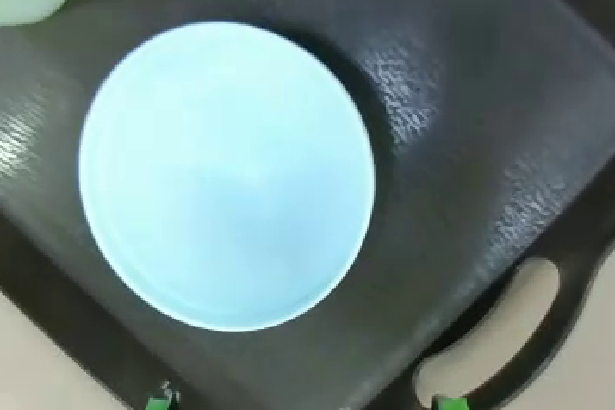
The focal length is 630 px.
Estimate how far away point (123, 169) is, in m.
0.235
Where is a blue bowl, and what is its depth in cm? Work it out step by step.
Position in the image: (226, 174)
Opposite edges: (226, 23), (226, 331)
Apparent size = 331 - 23 = 308 px
True size ~ 11.4 cm
Depth = focal length * true size / apparent size = 630 * 11.4 / 308 = 23.3 cm
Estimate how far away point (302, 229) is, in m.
0.227
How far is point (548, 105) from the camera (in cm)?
23.7
